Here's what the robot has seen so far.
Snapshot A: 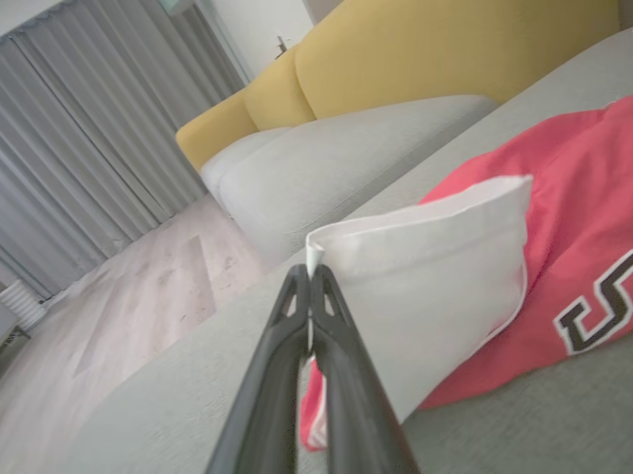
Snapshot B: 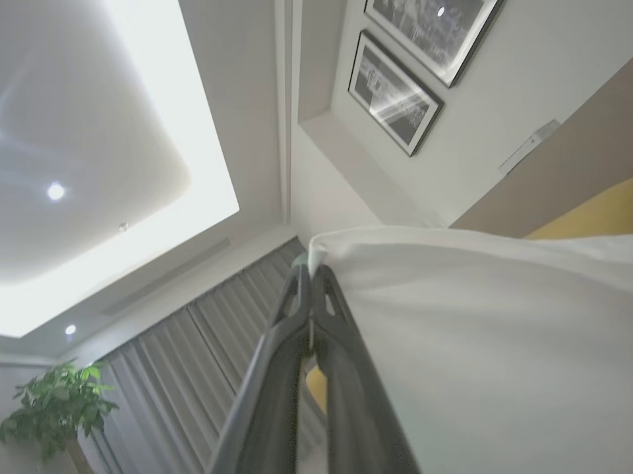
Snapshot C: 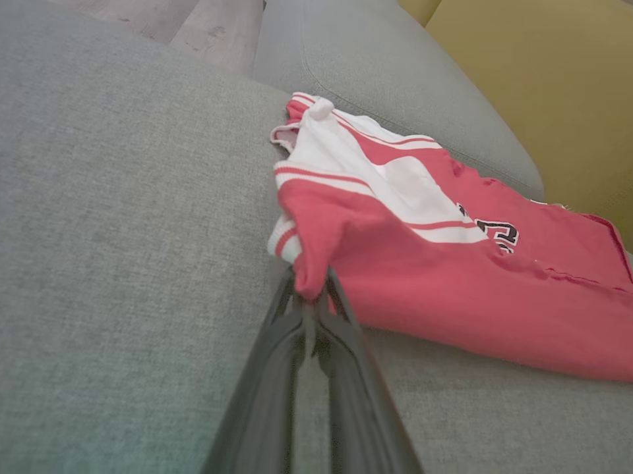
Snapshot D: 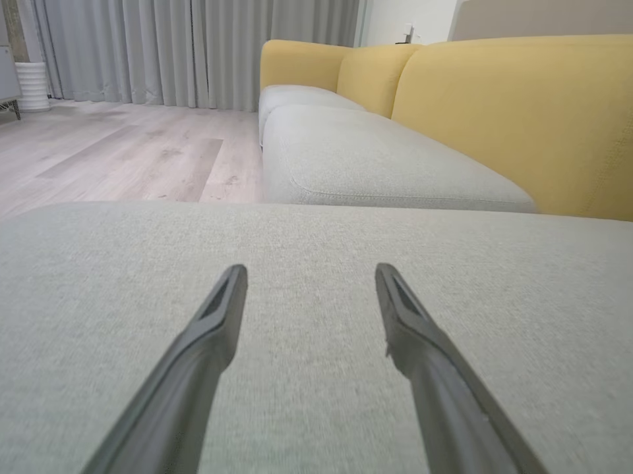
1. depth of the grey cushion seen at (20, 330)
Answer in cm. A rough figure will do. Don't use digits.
Nineteen centimetres.
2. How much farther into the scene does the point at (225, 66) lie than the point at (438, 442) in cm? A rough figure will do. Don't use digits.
Three hundred fourteen centimetres.
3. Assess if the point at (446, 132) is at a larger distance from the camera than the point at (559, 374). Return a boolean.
True
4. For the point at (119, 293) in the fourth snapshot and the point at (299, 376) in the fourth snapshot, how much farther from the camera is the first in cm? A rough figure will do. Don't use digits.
Five centimetres.
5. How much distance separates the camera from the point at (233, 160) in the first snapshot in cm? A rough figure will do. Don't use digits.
One hundred sixty-six centimetres.
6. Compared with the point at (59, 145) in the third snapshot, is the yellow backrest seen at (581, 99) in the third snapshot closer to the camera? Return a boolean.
False
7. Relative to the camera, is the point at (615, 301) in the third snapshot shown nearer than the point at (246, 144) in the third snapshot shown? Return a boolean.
False
